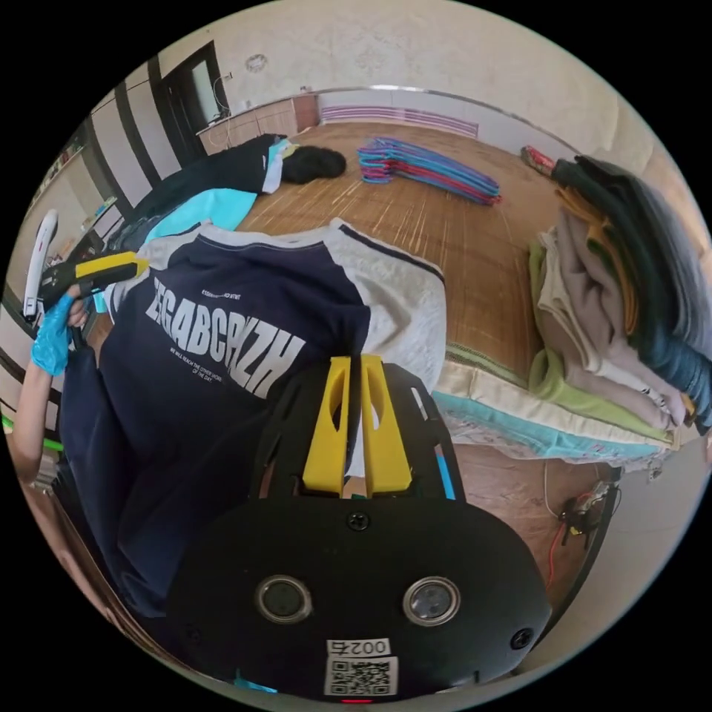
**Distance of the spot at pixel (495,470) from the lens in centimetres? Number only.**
74

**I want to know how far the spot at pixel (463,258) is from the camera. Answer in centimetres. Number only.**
33

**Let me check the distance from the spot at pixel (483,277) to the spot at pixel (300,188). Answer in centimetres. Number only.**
53

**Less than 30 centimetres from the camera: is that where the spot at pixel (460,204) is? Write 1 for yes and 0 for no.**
0

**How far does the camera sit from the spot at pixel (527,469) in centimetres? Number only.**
72

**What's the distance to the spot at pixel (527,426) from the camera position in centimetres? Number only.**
24

